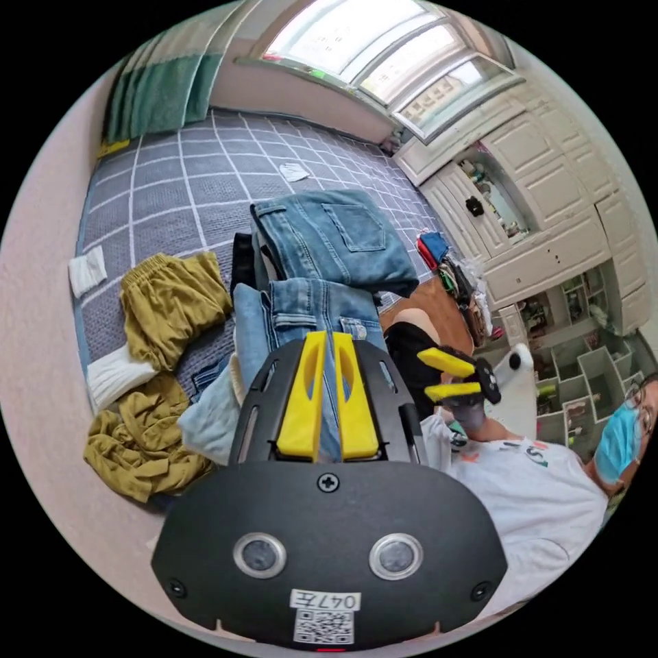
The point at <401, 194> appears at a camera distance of 156 centimetres.
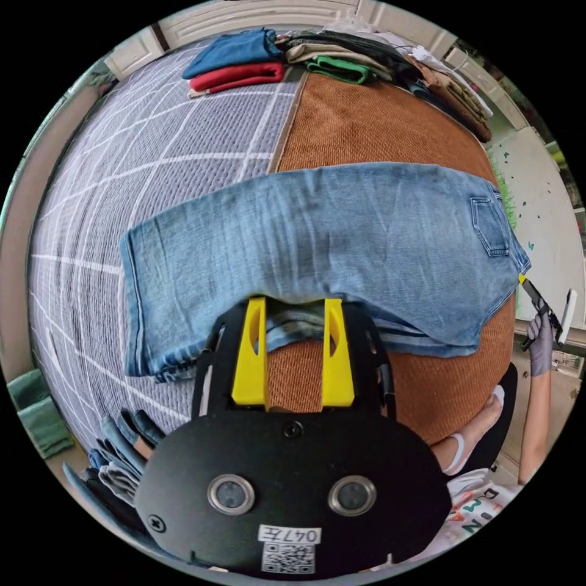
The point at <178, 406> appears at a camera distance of 21 centimetres.
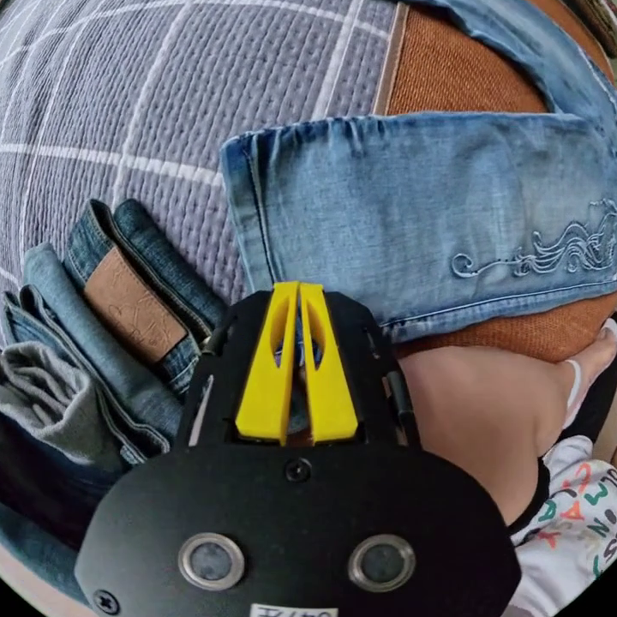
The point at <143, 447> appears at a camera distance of 16 centimetres.
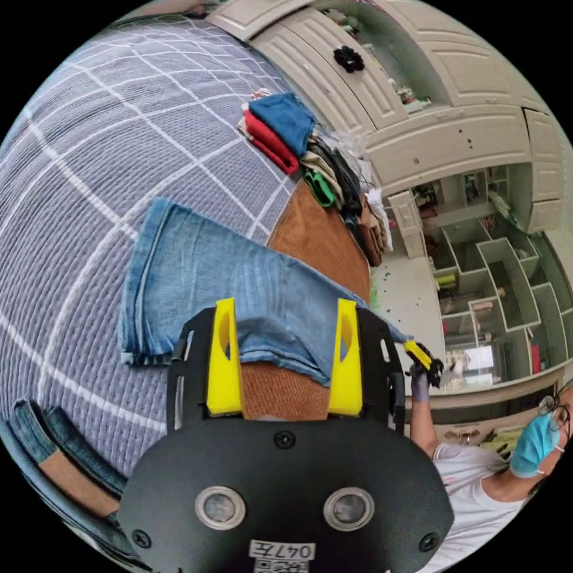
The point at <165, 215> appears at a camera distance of 23 centimetres.
